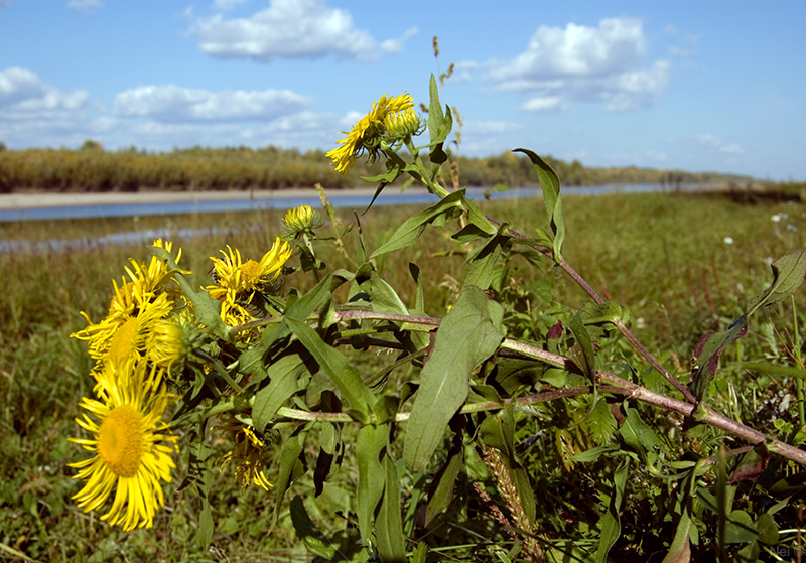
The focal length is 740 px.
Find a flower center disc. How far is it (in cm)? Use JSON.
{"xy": [121, 441], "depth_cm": 16.9}
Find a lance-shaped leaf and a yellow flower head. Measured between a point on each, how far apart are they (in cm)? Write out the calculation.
Lance-shaped leaf: at (451, 371), depth: about 17.3 cm
Yellow flower head: at (126, 448), depth: about 16.9 cm
Difference across the image: about 7.6 cm
Depth difference = 17.3 - 16.9 = 0.4 cm
Total distance = sqrt(difference across the image^2 + depth difference^2) = sqrt(7.6^2 + 0.4^2) = 7.6 cm
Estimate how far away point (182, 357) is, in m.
0.174
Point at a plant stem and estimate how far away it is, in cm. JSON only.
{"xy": [598, 302], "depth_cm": 21.7}
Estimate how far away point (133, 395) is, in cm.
17.3
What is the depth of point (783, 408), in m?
0.263
